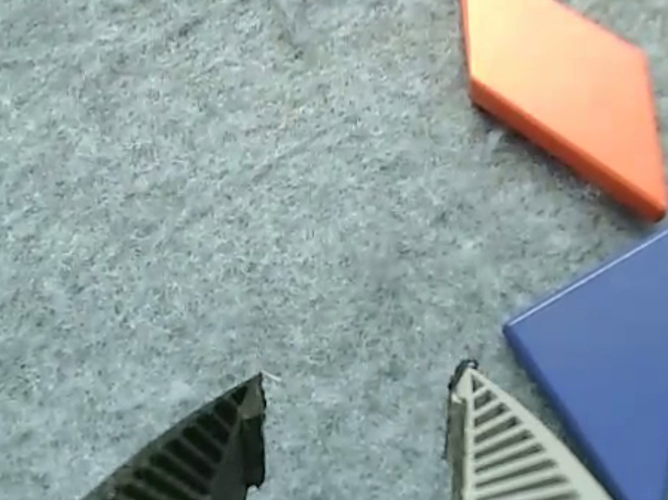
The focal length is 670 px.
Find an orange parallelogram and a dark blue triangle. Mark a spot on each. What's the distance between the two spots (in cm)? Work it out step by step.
Orange parallelogram: at (555, 75), depth ~ 14.0 cm
Dark blue triangle: at (607, 345), depth ~ 12.8 cm
Difference in the image plane ~ 5.6 cm
Depth difference = 14.0 - 12.8 = 1.2 cm
Straight-line distance = sqrt(difference in the image plane**2 + depth difference**2) = sqrt(5.6**2 + 1.2**2) = 5.7 cm
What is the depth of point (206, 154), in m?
0.167
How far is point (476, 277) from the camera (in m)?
0.146
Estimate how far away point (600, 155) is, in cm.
13.5
